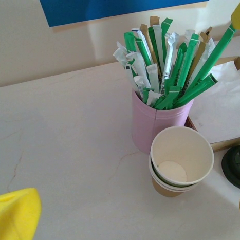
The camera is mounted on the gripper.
the pink cup seen at (x=159, y=126) offset from gripper (L/R)	right: 1.3in
depth to the pink cup seen at (x=159, y=126)	12.9in
